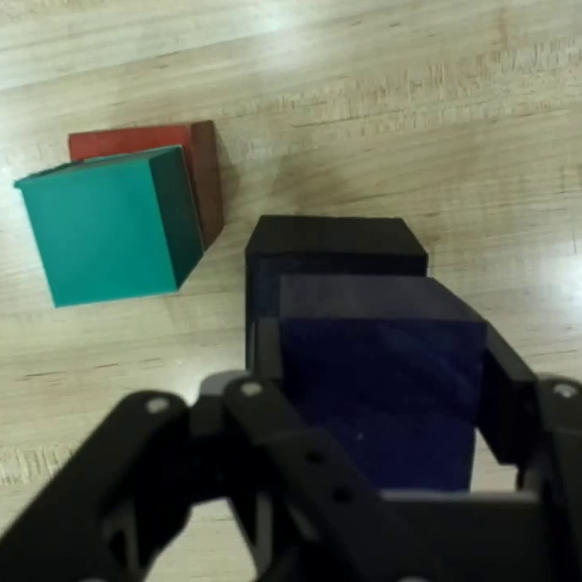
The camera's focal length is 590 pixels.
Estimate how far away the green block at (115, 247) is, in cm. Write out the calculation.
True size ≈ 4.5 cm
Edge pixels: (98, 159), (125, 296)
Size in pixels = √((125 - 98)² + (296 - 159)²) = 140 px
Depth = focal length · true size / size in pixels = 590 · 4.5 / 140 = 19.0 cm
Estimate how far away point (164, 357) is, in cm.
30.9
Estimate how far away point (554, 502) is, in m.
0.09
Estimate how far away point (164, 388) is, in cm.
31.5
